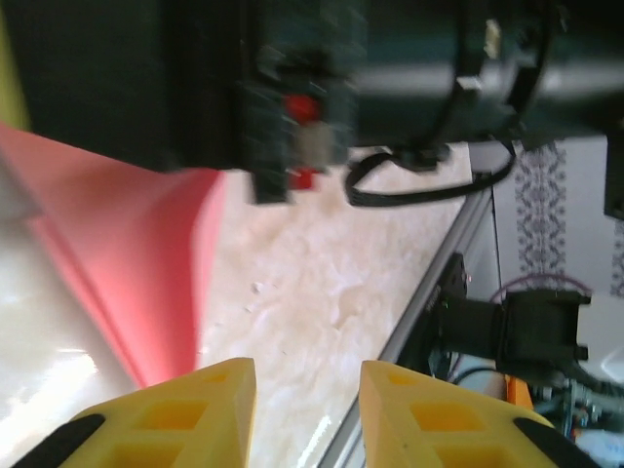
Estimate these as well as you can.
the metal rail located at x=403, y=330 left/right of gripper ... Right.
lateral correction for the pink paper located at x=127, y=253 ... 0.07 metres left.
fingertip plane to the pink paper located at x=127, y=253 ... 0.06 metres.
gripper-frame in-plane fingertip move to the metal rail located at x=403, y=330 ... 0.09 metres right; 0.17 metres down.
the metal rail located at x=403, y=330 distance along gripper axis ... 0.22 metres.
